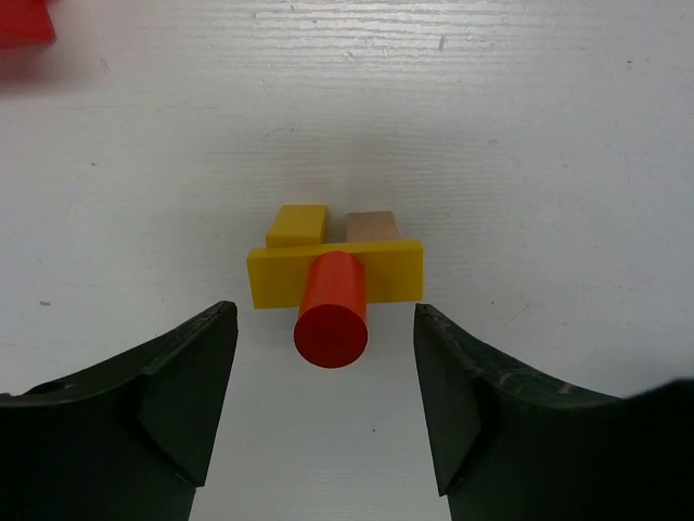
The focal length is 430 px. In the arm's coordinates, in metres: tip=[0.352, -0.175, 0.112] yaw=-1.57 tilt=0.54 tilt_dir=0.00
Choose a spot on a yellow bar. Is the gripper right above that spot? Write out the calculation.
Yellow bar: pixel (393, 272)
Spot straight below the gripper: (323, 312)
Offset right in the image ≈ 0.029 m
Offset up in the image ≈ 0.001 m
Image right, in the arm's axes = (cos(yaw), sin(yaw)) = (cos(-1.57), sin(-1.57)) = (0.001, -1.000)
Image up, in the arm's axes = (-sin(yaw), cos(yaw)) = (1.000, 0.001)
Move = offset right · image right + offset up · image up = 0.029 · (0.001, -1.000) + 0.001 · (1.000, 0.001) = (0.001, -0.029) m
Target = tip + move = (0.352, -0.175) + (0.001, -0.029) = (0.353, -0.204) m
Length of the move = √(0.001² + (-0.029)²) = 0.029 m
Lined up (within 0.02 m)? 0.029 ≥ 0.02, so no
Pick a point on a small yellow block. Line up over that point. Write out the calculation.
Small yellow block: pixel (298, 225)
Spot straight below the gripper: (323, 312)
Offset right in the image ≈ -0.014 m
Offset up in the image ≈ 0.014 m
Image right, in the arm's axes = (cos(yaw), sin(yaw)) = (cos(-1.57), sin(-1.57)) = (0.001, -1.000)
Image up, in the arm's axes = (-sin(yaw), cos(yaw)) = (1.000, 0.001)
Move = offset right · image right + offset up · image up = -0.014 · (0.001, -1.000) + 0.014 · (1.000, 0.001) = (0.014, 0.014) m
Target = tip + move = (0.352, -0.175) + (0.014, 0.014) = (0.366, -0.161) m
Length of the move = √(0.014² + 0.014²) = 0.01980 m
Lined up already (within 0.02 m)? 0.01980 < 0.02, so yes
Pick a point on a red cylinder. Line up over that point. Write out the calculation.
Red cylinder: pixel (331, 317)
Spot straight below the gripper: (323, 312)
Offset right in the image ≈ 0.004 m
Offset up in the image ≈ 0.005 m
Image right, in the arm's axes = (cos(yaw), sin(yaw)) = (cos(-1.57), sin(-1.57)) = (0.001, -1.000)
Image up, in the arm's axes = (-sin(yaw), cos(yaw)) = (1.000, 0.001)
Move = offset right · image right + offset up · image up = 0.004 · (0.001, -1.000) + 0.005 · (1.000, 0.001) = (0.005, -0.004) m
Target = tip + move = (0.352, -0.175) + (0.005, -0.004) = (0.357, -0.179) m
Length of the move = √(0.005² + (-0.004)²) = 0.006 m
Lined up already (within 0.02 m)? 0.006 < 0.02, so yes
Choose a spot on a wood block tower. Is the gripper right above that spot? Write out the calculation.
Wood block tower: pixel (331, 277)
Spot straight below the gripper: (323, 312)
Offset right in the image ≈ 0.003 m
Offset up in the image ≈ 0.007 m
Image right, in the arm's axes = (cos(yaw), sin(yaw)) = (cos(-1.57), sin(-1.57)) = (0.001, -1.000)
Image up, in the arm's axes = (-sin(yaw), cos(yaw)) = (1.000, 0.001)
Move = offset right · image right + offset up · image up = 0.003 · (0.001, -1.000) + 0.007 · (1.000, 0.001) = (0.007, -0.003) m
Target = tip + move = (0.352, -0.175) + (0.007, -0.003) = (0.359, -0.178) m
Length of the move = √(0.007² + (-0.003)²) = 0.008 m
Lined up (within 0.02 m)? 0.008 < 0.02, so yes
